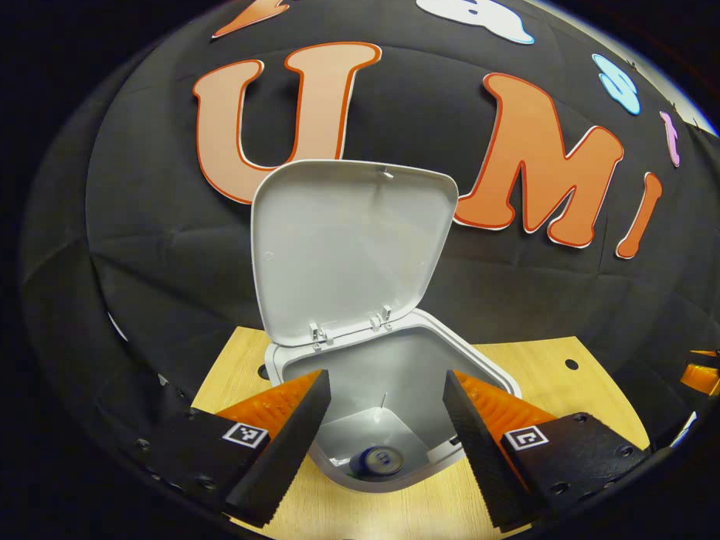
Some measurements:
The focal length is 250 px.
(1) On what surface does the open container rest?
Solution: A light wooden table.
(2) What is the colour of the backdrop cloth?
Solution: The backdrop cloth is black.
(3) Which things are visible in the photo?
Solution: The photo shows an open lidded bin with a small cylindrical object inside, a table, a black cloth backdrop, large decorative letters, and two gripper fingers.
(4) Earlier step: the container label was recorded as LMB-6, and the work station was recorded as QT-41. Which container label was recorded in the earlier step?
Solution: The recorded container label was LMB-6.
(5) What's the z-distance of the white bin at (x=394, y=375) from the camera? A rough figure will do. Write numbers in words.
Solution: thirty-eight centimetres
